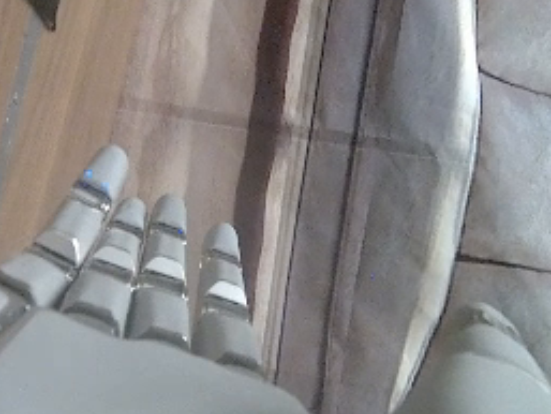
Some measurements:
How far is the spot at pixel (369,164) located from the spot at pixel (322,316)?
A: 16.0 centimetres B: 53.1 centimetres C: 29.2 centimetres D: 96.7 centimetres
A: 16.0 centimetres

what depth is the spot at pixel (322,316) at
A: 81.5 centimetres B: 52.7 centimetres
B: 52.7 centimetres

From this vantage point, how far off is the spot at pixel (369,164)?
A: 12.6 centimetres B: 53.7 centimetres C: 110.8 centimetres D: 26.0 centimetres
B: 53.7 centimetres

